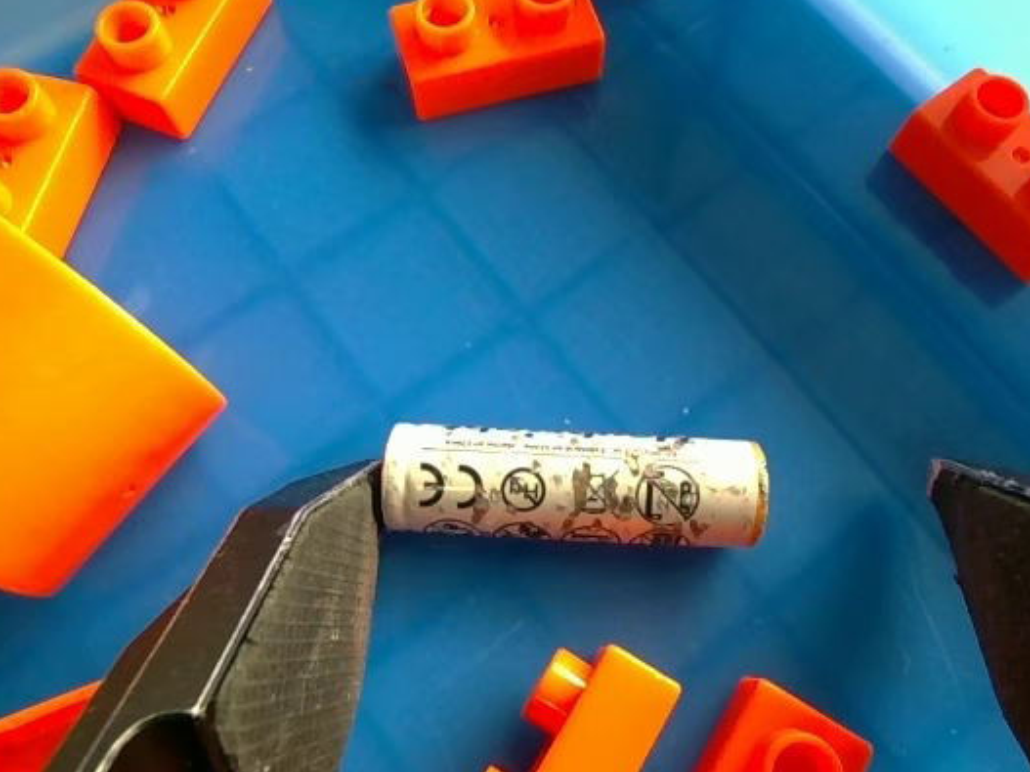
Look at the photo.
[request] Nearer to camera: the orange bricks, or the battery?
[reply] The battery.
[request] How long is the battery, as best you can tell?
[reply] 48 millimetres.
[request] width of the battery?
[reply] 14 millimetres.
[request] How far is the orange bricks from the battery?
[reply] 77 millimetres.
